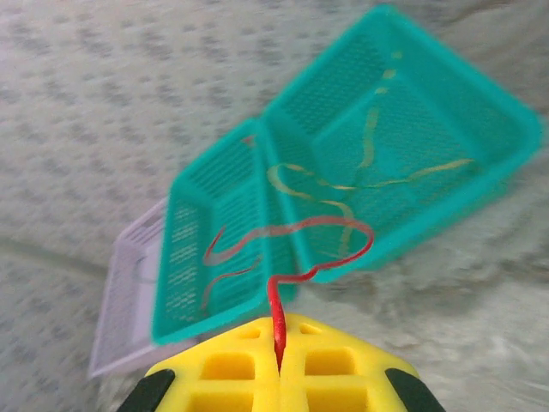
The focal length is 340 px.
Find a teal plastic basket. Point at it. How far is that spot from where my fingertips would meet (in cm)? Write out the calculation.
Where the fingertips would meet: at (279, 333), depth ~ 9.3 cm
Teal plastic basket: at (449, 135), depth ~ 43.9 cm
Ahead = object depth - fingertip depth = 43.9 - 9.3 = 34.6 cm
Right of the fingertips ~ 22.8 cm
Down from the fingertips ~ -12.9 cm
Distance = sqrt(ahead**2 + right**2 + down**2) = sqrt(34.6**2 + 22.8**2 + (-12.9)**2) = 43.4 cm
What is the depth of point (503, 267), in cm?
34.2
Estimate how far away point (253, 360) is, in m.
0.070
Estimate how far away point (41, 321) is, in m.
0.805
